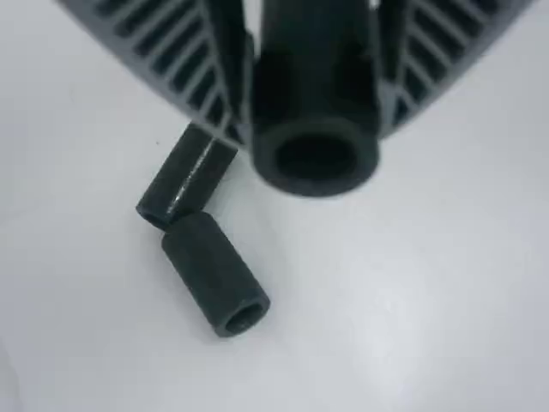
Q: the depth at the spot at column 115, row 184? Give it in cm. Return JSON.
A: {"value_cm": 22.4}
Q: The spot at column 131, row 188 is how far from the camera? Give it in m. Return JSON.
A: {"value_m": 0.224}
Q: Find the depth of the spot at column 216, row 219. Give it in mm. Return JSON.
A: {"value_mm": 231}
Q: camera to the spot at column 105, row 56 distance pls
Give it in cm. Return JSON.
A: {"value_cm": 19.9}
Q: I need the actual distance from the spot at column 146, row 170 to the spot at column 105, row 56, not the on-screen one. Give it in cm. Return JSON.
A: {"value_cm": 6.2}
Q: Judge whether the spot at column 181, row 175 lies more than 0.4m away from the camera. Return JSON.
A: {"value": false}
